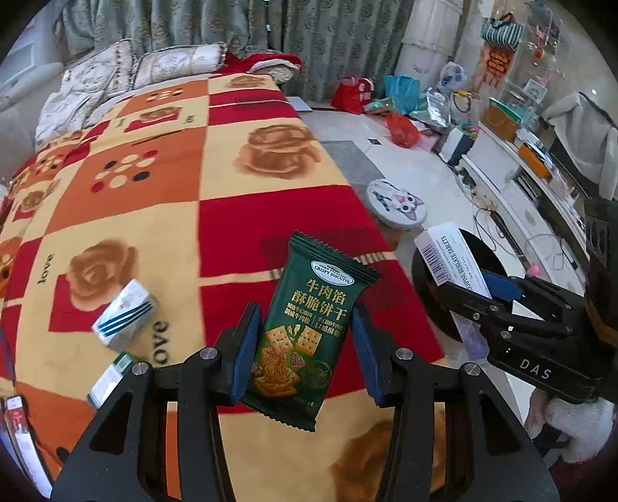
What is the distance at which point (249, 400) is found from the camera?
3.51 inches

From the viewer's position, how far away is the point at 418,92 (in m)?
1.554

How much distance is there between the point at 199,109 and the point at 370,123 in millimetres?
1649

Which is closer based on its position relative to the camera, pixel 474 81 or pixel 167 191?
pixel 167 191

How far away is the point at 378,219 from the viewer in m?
0.915

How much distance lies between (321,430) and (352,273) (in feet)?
0.497

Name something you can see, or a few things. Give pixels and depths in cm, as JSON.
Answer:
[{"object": "dark green biscuit packet", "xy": [309, 336], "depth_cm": 10.0}, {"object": "tablet box", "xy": [452, 258], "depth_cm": 15.3}, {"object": "checked blanket", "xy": [239, 216], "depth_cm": 29.1}, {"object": "bin", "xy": [425, 286], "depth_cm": 28.2}, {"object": "small blue-and-white carton", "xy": [126, 315], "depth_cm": 16.8}]

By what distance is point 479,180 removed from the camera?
4.256 ft

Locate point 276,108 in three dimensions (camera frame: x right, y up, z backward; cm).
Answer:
(-7.4, 36.5, -52.2)

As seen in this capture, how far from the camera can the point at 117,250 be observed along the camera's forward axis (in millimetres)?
236

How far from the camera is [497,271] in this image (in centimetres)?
32.5

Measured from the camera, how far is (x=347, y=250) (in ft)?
0.920

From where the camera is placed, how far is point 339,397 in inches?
7.20

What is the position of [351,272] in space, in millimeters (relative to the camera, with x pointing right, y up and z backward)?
(22, -10, -113)

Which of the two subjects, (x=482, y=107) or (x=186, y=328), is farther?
(x=482, y=107)

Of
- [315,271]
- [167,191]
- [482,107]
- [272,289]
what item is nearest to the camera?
[315,271]

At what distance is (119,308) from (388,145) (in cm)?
177.6
